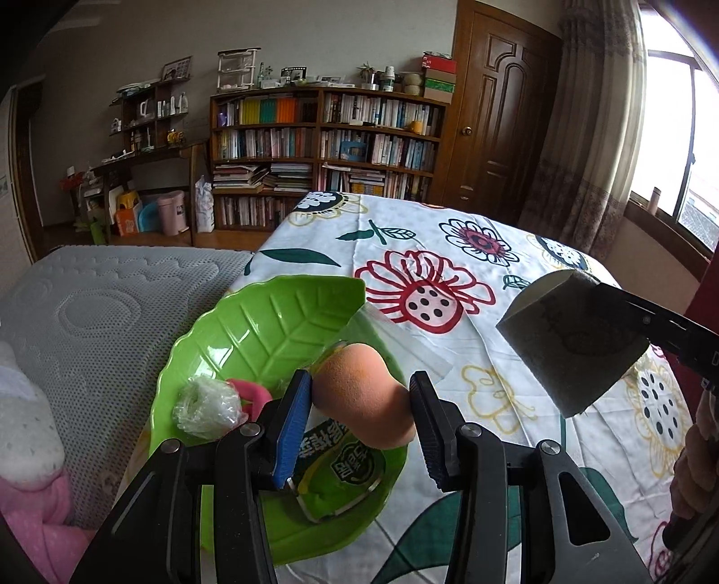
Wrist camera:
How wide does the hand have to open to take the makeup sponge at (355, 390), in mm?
approx. 29 mm
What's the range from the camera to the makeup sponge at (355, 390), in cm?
approx. 10.9 cm
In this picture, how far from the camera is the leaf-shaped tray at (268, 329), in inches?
approx. 9.5 in
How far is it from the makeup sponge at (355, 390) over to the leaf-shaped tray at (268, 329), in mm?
approx. 157 mm
